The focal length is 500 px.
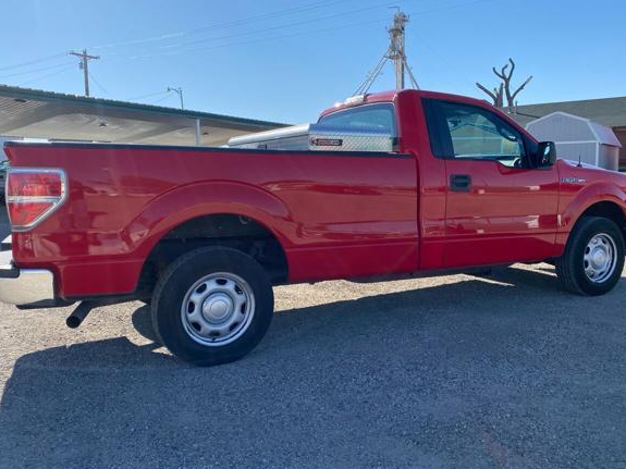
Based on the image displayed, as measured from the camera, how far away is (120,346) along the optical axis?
13.5 ft

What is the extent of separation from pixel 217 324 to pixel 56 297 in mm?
1076

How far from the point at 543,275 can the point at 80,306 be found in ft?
18.3

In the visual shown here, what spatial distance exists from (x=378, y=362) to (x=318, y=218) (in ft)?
3.84

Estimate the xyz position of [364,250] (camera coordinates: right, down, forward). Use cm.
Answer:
(42, 13, 414)

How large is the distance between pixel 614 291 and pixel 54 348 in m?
5.85

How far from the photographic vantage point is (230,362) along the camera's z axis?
12.1 ft

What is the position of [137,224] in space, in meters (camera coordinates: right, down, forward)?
(-1.16, -0.07, 3.34)

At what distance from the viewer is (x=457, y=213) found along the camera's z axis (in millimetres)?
4512

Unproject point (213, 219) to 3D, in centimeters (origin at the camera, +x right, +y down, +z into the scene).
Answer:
(-75, -12, 380)

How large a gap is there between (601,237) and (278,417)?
14.7 ft

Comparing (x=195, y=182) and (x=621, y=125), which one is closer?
(x=195, y=182)

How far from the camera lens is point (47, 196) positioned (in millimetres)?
3102

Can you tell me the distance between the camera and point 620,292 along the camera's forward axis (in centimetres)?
577

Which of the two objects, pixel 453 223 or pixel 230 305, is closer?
pixel 230 305

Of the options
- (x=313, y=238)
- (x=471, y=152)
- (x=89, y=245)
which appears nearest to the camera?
(x=89, y=245)

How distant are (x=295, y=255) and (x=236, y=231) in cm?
49

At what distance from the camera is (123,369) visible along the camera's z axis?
143 inches

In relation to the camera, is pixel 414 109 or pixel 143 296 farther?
pixel 414 109

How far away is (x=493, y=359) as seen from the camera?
3700 mm

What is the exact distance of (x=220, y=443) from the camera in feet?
8.65

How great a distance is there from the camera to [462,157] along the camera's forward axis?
4585 mm

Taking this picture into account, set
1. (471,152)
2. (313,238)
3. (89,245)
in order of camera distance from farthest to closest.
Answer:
(471,152), (313,238), (89,245)
